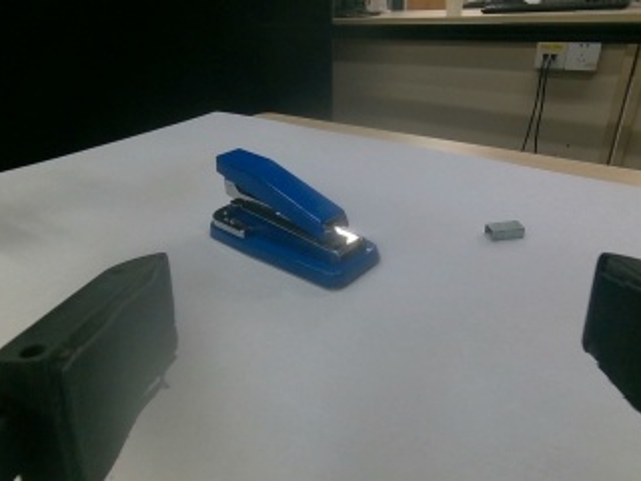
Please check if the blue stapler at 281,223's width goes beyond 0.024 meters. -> Yes
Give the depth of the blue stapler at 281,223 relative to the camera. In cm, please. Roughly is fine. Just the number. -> 30
